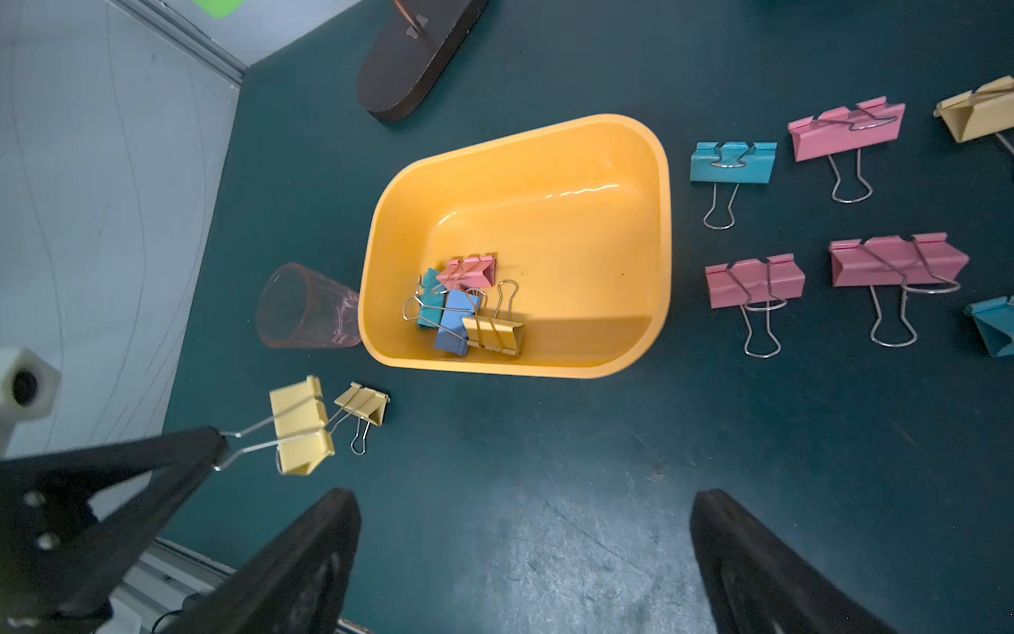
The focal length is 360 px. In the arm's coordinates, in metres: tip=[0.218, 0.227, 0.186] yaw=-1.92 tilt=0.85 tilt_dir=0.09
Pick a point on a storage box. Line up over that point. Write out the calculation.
Storage box: at (576, 220)
Spot straight below the gripper: (628, 458)
Error right in the image ≈ -0.029 m
Error up in the image ≈ 0.176 m
Image right, in the arm's axes = (cos(yaw), sin(yaw)) = (cos(-1.92), sin(-1.92)) = (-0.342, -0.940)
Image up, in the arm's axes = (-sin(yaw), cos(yaw)) = (0.940, -0.342)
Move = error right · image right + error up · image up = -0.029 · (-0.342, -0.940) + 0.176 · (0.940, -0.342) = (0.175, -0.033) m
New position = tip + move = (0.218, 0.227) + (0.175, -0.033) = (0.393, 0.194) m
Distance to move = √(0.175² + (-0.033)²) = 0.178 m
Lined up before the move (within 0.02 m)? 0.178 ≥ 0.02, so no
